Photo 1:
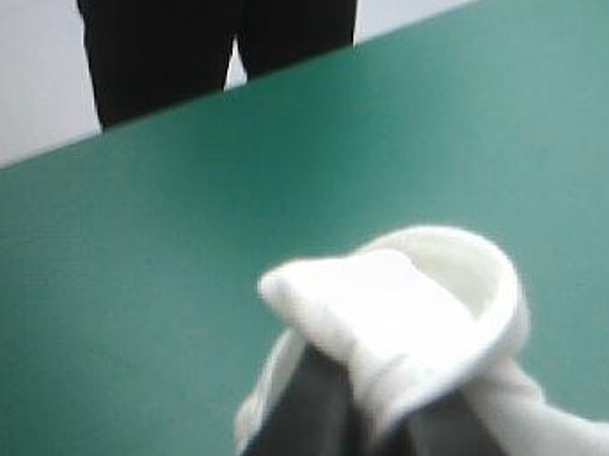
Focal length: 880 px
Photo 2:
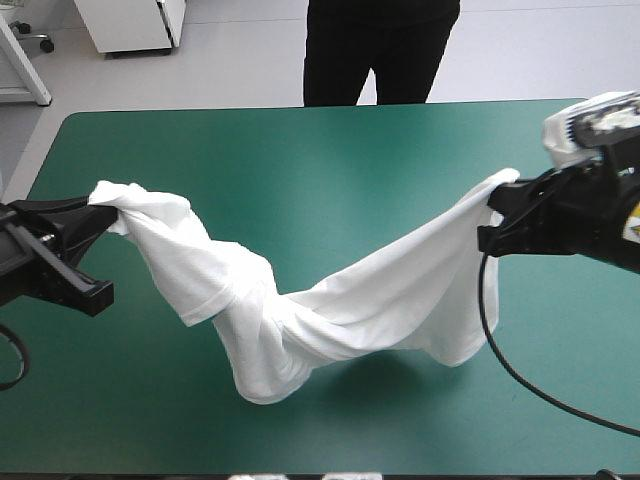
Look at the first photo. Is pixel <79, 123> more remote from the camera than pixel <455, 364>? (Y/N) Y.
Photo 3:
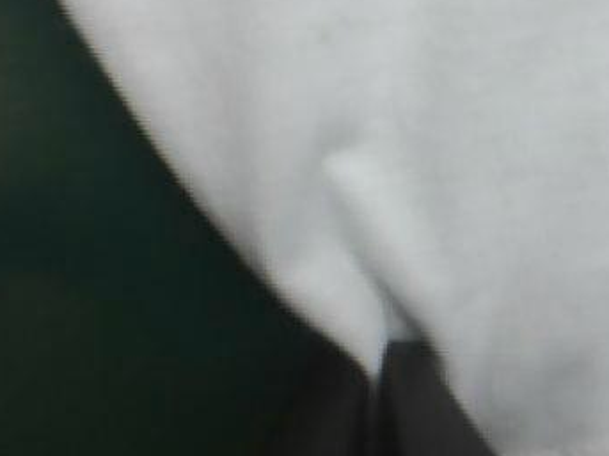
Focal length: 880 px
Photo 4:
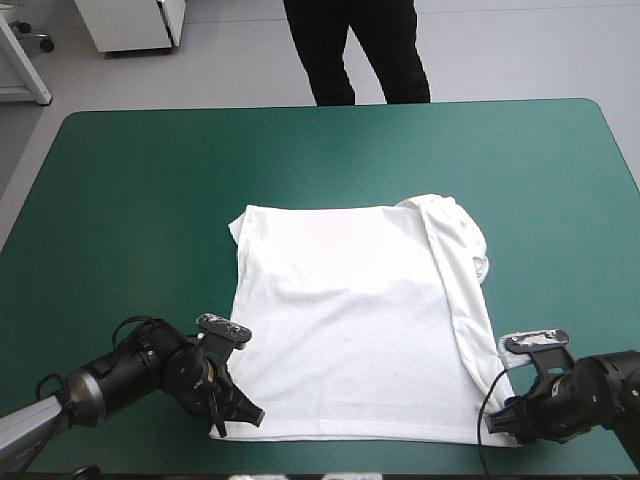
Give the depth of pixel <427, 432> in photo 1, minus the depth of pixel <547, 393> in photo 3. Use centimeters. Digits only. -2.1
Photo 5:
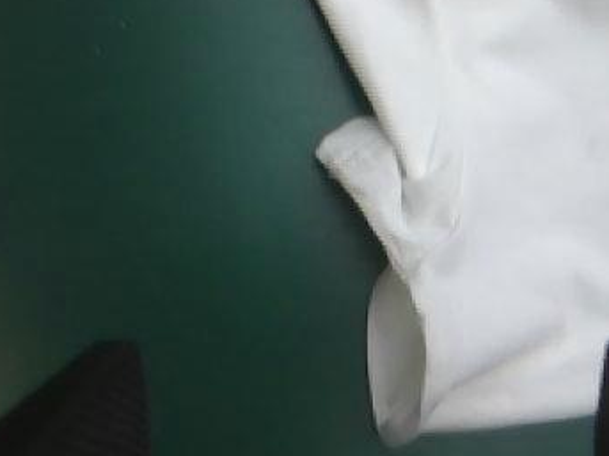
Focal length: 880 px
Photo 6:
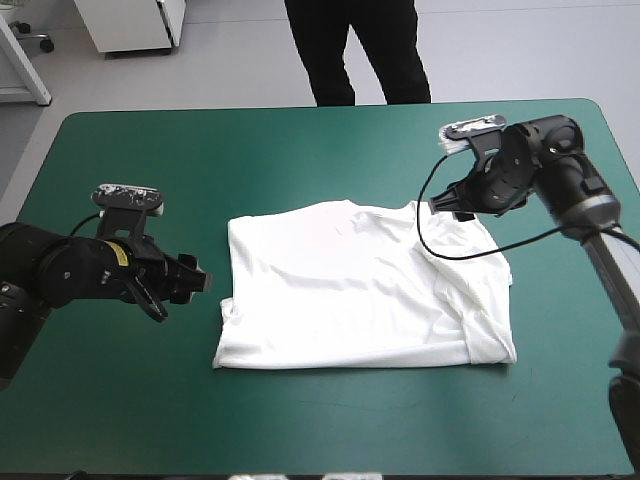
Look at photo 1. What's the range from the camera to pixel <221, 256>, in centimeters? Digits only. 70.0
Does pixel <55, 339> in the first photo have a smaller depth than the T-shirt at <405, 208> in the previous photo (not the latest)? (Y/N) N.
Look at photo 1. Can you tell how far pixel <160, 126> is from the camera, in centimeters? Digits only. 81.4
